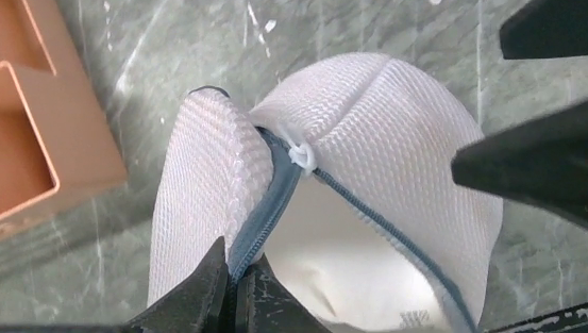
- So how far away from us is point x=459, y=173 in this picture?
- 144 millimeters
- Checking: how far is point x=187, y=88 from my camera right now?
- 341 millimeters
- So how much further back is point x=127, y=175 than point x=47, y=80, then?
- 54 millimeters
